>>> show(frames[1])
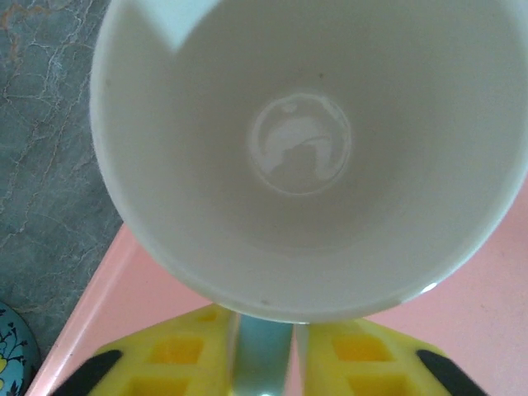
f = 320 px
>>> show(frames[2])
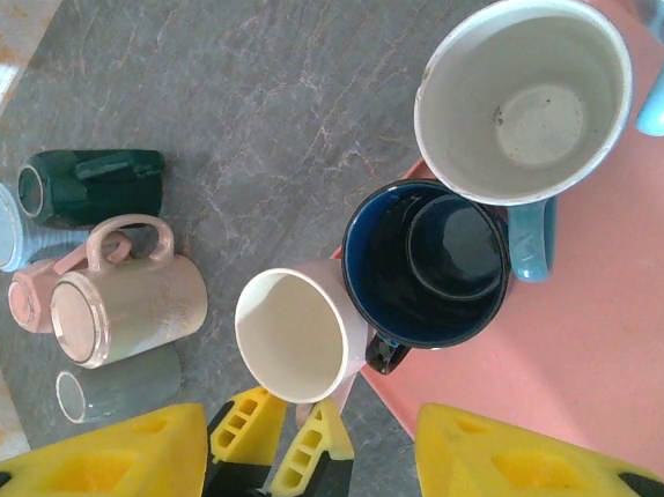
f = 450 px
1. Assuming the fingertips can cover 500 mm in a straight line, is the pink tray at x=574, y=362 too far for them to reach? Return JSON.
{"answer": false}
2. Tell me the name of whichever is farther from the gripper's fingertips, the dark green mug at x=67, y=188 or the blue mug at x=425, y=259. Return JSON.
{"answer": "dark green mug"}
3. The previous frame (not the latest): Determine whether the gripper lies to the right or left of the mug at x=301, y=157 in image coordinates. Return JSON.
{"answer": "left"}
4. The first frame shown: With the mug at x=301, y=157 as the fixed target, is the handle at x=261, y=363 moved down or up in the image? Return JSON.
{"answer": "up"}
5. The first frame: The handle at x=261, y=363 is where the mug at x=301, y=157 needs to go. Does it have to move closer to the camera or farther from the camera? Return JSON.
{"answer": "closer"}
